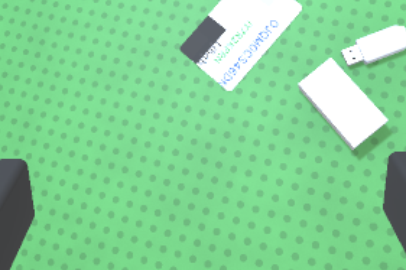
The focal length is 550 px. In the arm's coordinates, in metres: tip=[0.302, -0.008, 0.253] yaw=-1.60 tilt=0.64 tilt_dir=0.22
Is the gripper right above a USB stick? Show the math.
USB stick: at (377, 45)
Where the gripper would land if it went straight down: (284, 200)
Offset right in the image ≈ 0.073 m
Offset up in the image ≈ 0.105 m
Image right, in the arm's axes = (cos(yaw), sin(yaw)) = (cos(-1.60), sin(-1.60)) = (-0.029, -1.000)
Image up, in the arm's axes = (-sin(yaw), cos(yaw)) = (1.000, -0.029)
Move = offset right · image right + offset up · image up = 0.073 · (-0.029, -1.000) + 0.105 · (1.000, -0.029) = (0.103, -0.076) m
New position = tip + move = (0.302, -0.008) + (0.103, -0.076) = (0.405, -0.084) m
Distance to move = √(0.103² + (-0.076)²) = 0.128 m
Lined up (within 0.02 m)? 0.128 ≥ 0.02, so no
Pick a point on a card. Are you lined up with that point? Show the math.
Card: at (240, 29)
Where the gripper would land if it went straight down: (284, 200)
Offset right in the image ≈ -0.026 m
Offset up in the image ≈ 0.128 m
Image right, in the arm's axes = (cos(yaw), sin(yaw)) = (cos(-1.60), sin(-1.60)) = (-0.029, -1.000)
Image up, in the arm's axes = (-sin(yaw), cos(yaw)) = (1.000, -0.029)
Move = offset right · image right + offset up · image up = -0.026 · (-0.029, -1.000) + 0.128 · (1.000, -0.029) = (0.129, 0.022) m
New position = tip + move = (0.302, -0.008) + (0.129, 0.022) = (0.431, 0.014) m
Distance to move = √(0.129² + 0.022²) = 0.131 m
Lined up (within 0.02 m)? 0.131 ≥ 0.02, so no
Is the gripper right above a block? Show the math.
Block: at (341, 103)
Where the gripper would land if it went straight down: (284, 200)
Offset right in the image ≈ 0.044 m
Offset up in the image ≈ 0.064 m
Image right, in the arm's axes = (cos(yaw), sin(yaw)) = (cos(-1.60), sin(-1.60)) = (-0.029, -1.000)
Image up, in the arm's axes = (-sin(yaw), cos(yaw)) = (1.000, -0.029)
Move = offset right · image right + offset up · image up = 0.044 · (-0.029, -1.000) + 0.064 · (1.000, -0.029) = (0.063, -0.046) m
New position = tip + move = (0.302, -0.008) + (0.063, -0.046) = (0.365, -0.054) m
Distance to move = √(0.063² + (-0.046)²) = 0.078 m
Lined up (within 0.02 m)? 0.078 ≥ 0.02, so no
